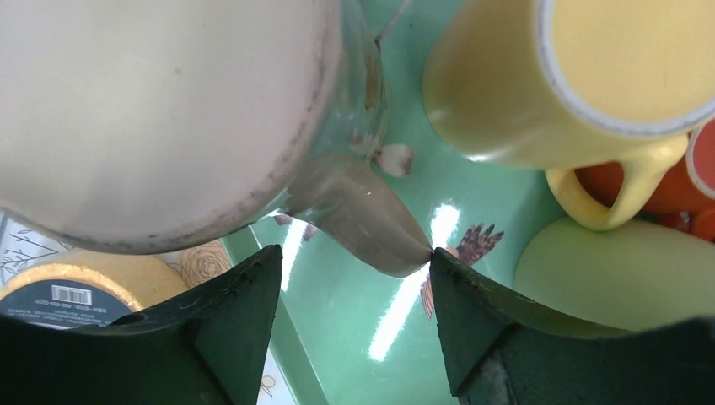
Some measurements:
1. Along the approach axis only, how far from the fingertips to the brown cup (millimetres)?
12 mm
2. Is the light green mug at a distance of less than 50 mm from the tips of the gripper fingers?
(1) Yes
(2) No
2
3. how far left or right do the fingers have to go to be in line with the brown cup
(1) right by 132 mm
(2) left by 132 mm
1
